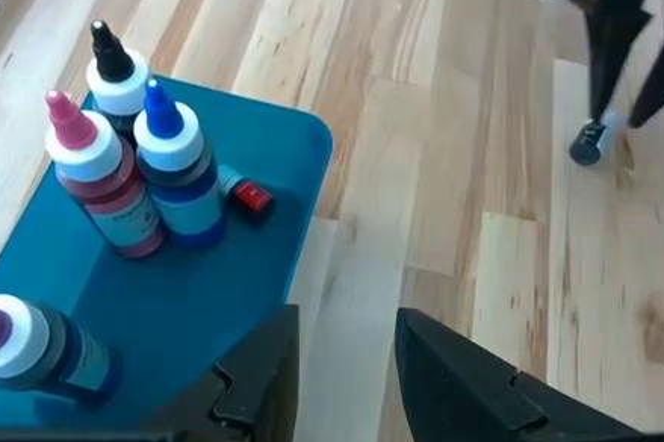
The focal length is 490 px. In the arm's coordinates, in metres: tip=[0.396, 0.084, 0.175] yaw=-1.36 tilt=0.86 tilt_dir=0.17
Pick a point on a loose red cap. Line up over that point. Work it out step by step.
Loose red cap: at (253, 197)
Spot straight below the gripper: (317, 438)
Offset right in the image ≈ -0.039 m
Offset up in the image ≈ 0.126 m
Image right, in the arm's axes = (cos(yaw), sin(yaw)) = (cos(-1.36), sin(-1.36)) = (0.209, -0.978)
Image up, in the arm's axes = (-sin(yaw), cos(yaw)) = (0.978, 0.209)
Move = offset right · image right + offset up · image up = -0.039 · (0.209, -0.978) + 0.126 · (0.978, 0.209) = (0.115, 0.064) m
Target = tip + move = (0.396, 0.084) + (0.115, 0.064) = (0.511, 0.148) m
Length of the move = √(0.115² + 0.064²) = 0.132 m
Lined up to begin with (within 0.02 m)? 0.132 ≥ 0.02, so no
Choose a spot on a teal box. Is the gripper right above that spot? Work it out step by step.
Teal box: at (263, 150)
Spot straight below the gripper: (317, 438)
Offset right in the image ≈ -0.033 m
Offset up in the image ≈ 0.143 m
Image right, in the arm's axes = (cos(yaw), sin(yaw)) = (cos(-1.36), sin(-1.36)) = (0.209, -0.978)
Image up, in the arm's axes = (-sin(yaw), cos(yaw)) = (0.978, 0.209)
Move = offset right · image right + offset up · image up = -0.033 · (0.209, -0.978) + 0.143 · (0.978, 0.209) = (0.133, 0.062) m
Target = tip + move = (0.396, 0.084) + (0.133, 0.062) = (0.529, 0.146) m
Length of the move = √(0.133² + 0.062²) = 0.147 m
Lined up (within 0.02 m)? 0.147 ≥ 0.02, so no
